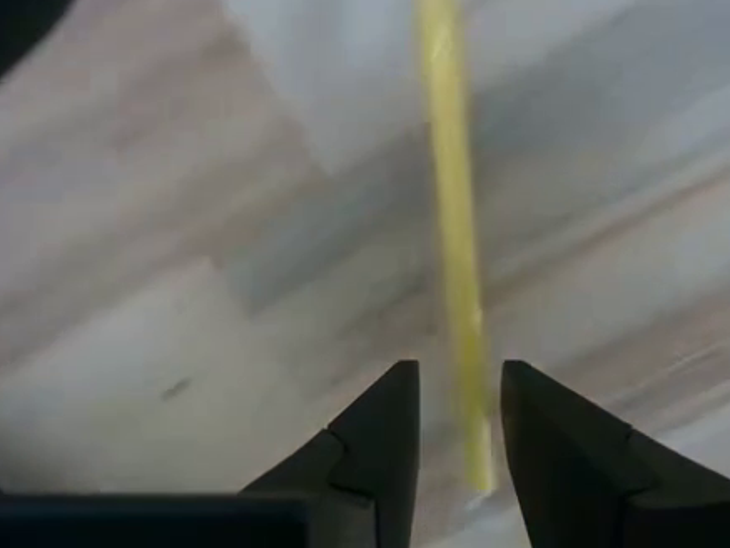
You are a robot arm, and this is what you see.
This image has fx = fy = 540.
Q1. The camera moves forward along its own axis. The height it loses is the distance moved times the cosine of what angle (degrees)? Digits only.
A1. 15

